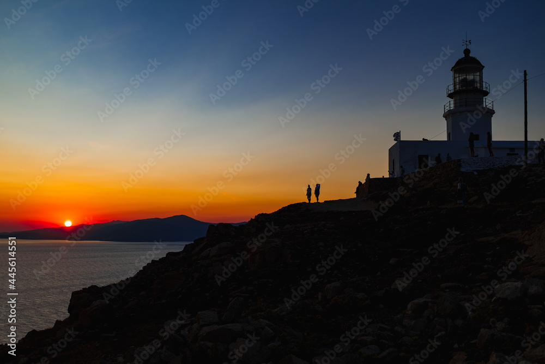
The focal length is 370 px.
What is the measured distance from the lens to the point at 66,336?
42.7ft

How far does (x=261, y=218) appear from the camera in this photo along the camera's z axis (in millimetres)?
25594

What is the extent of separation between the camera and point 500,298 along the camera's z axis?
8.08 meters

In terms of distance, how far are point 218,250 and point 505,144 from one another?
3201cm

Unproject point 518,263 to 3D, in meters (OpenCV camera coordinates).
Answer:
(7.07, 2.35, 10.69)

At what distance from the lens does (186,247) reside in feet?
71.2

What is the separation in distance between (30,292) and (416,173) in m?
54.5

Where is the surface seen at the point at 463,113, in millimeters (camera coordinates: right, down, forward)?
(19423, -6982, 37750)

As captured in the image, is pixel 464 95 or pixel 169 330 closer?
pixel 169 330

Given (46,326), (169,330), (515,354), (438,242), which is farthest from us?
(46,326)

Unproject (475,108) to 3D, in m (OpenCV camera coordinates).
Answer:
(20.30, -7.30, 37.12)

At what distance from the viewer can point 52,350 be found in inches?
474

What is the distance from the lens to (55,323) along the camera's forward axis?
17578mm

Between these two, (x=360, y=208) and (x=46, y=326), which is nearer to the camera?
(x=360, y=208)

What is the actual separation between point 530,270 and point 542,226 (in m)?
3.29

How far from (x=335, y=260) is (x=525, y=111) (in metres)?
19.9

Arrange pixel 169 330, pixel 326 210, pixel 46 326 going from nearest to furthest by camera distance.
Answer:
pixel 169 330 → pixel 326 210 → pixel 46 326

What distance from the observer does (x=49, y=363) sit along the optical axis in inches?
437

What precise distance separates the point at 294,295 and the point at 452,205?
13.5 metres

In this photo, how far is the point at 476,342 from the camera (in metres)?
7.04

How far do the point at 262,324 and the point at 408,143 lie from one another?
3075cm

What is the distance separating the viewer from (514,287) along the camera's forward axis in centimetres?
809

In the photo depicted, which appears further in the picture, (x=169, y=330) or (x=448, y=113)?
(x=448, y=113)
